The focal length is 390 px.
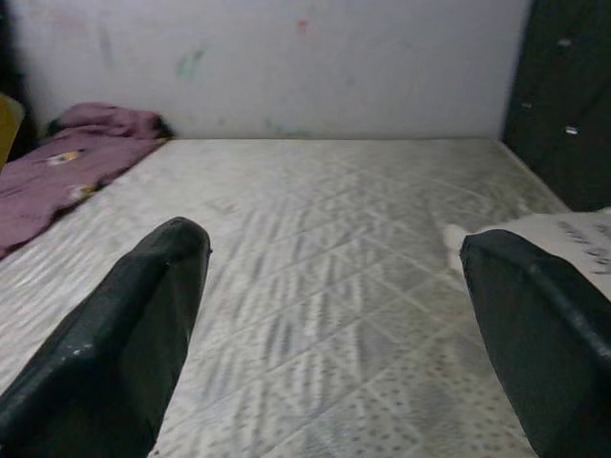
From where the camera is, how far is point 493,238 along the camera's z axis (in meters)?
0.09

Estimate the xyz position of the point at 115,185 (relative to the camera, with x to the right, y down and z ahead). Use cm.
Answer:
(-57.8, -12.1, 118.8)

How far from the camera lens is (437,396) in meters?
0.53

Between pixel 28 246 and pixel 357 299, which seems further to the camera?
pixel 28 246

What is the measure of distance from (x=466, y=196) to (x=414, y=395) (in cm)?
64.7

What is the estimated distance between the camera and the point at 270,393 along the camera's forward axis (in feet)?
1.79

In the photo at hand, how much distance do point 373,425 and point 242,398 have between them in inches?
7.08

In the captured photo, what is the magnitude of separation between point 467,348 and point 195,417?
0.41m

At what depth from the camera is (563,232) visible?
0.60 metres

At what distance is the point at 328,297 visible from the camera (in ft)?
2.33

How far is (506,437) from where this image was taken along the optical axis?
19.01 inches

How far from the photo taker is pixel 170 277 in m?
0.07

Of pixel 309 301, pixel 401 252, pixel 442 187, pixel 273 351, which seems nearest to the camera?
pixel 273 351

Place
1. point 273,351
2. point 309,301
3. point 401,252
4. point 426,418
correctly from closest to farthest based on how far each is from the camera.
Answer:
point 426,418 < point 273,351 < point 309,301 < point 401,252

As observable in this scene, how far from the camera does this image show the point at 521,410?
79 millimetres

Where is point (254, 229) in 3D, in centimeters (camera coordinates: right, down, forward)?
(-11.8, 1.1, 92.1)

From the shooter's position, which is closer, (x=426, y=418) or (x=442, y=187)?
(x=426, y=418)

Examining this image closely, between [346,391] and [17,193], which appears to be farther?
[17,193]

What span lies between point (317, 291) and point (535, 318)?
2.173 ft

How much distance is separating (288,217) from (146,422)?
2.958 feet

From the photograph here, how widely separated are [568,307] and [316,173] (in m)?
1.15

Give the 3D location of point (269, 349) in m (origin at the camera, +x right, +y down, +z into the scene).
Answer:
(-0.055, 0.196, 0.611)

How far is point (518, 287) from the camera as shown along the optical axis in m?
0.08
